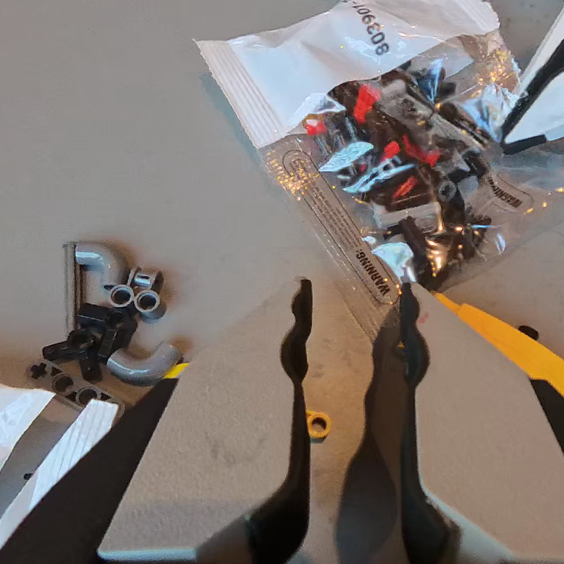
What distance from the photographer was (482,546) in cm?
5.8

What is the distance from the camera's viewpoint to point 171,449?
0.080m

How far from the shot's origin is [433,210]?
171mm

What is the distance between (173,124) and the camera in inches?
7.57

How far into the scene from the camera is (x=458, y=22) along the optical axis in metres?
0.194

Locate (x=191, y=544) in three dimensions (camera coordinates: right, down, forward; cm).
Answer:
(-1.2, 3.6, 6.4)

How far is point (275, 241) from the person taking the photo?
17.2 cm

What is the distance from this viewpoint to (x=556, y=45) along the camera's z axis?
0.158 meters

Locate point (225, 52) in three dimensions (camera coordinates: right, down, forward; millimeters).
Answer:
(-19, -87, 197)

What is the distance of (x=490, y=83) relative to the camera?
0.622 feet

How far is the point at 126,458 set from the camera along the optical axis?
3.13 inches

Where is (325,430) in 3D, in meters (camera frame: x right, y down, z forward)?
(0.014, 0.046, 0.139)
